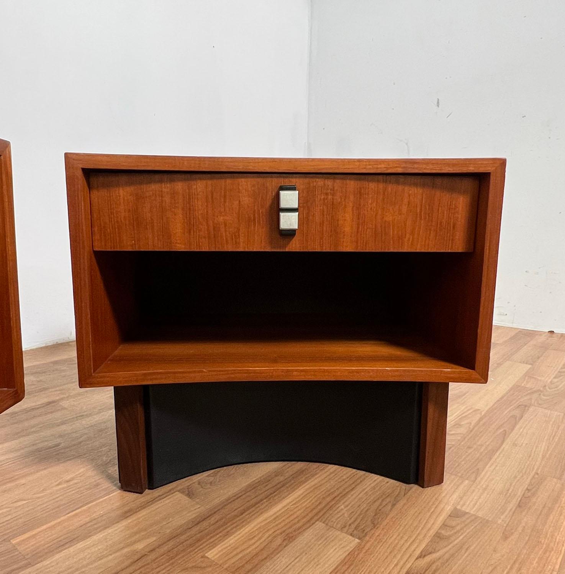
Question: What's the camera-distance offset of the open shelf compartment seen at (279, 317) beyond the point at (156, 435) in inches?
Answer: 6.6in

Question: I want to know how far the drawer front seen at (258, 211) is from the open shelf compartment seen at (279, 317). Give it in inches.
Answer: 12.8in

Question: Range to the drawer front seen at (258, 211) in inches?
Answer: 35.1in

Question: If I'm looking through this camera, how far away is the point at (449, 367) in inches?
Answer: 37.0in

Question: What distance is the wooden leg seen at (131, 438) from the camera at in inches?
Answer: 39.1in

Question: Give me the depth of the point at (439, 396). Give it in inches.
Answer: 39.5in

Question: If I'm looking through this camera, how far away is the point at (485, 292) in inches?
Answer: 35.9in

